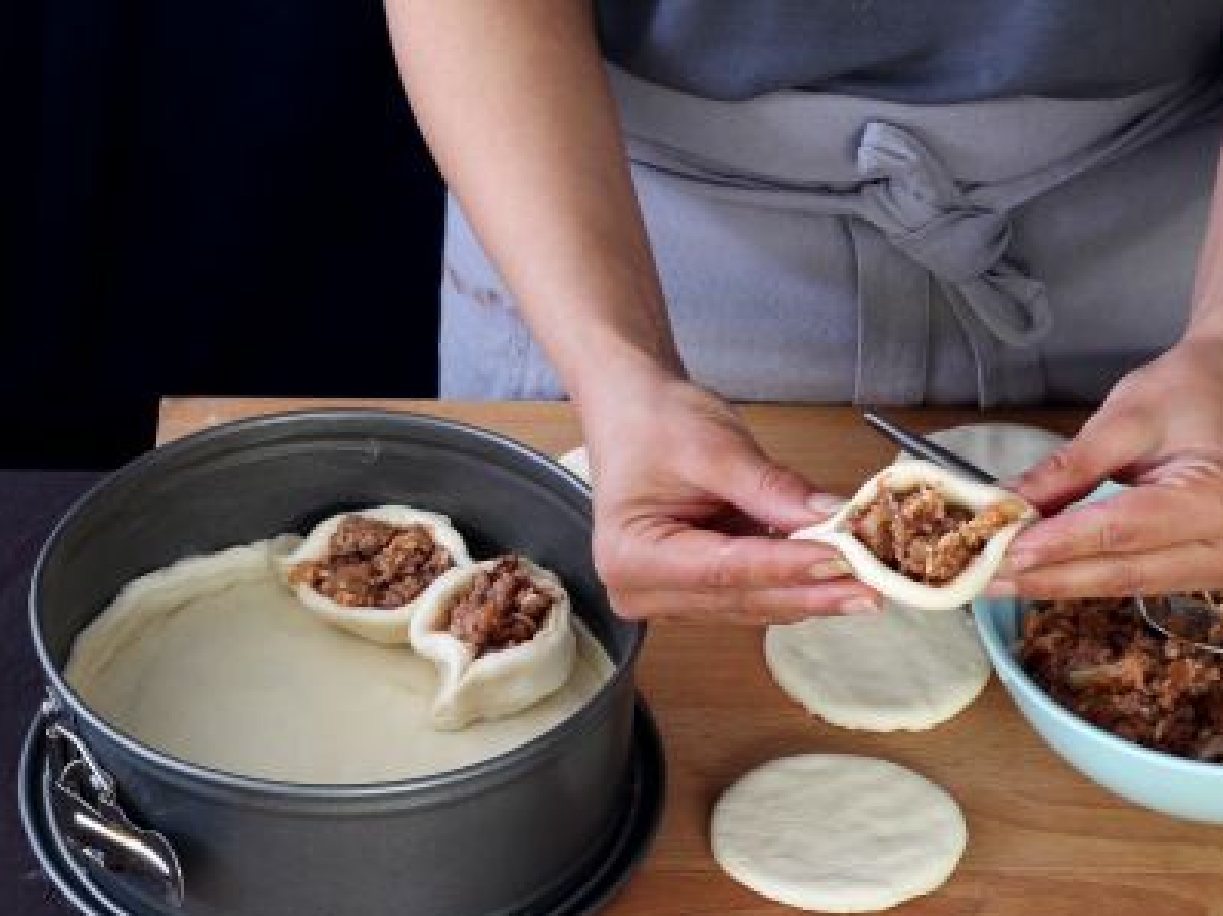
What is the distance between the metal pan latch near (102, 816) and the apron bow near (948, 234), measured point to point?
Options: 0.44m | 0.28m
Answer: 0.44m
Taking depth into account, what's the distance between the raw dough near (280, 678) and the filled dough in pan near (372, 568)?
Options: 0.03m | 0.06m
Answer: 0.06m
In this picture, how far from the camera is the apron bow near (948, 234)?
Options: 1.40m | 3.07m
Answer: 1.40m
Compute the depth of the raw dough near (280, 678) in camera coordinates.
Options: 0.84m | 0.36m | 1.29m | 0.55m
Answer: 1.29m
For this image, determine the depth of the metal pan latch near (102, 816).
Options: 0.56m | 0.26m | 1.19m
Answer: 1.19m
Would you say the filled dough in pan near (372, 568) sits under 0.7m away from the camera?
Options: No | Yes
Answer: No
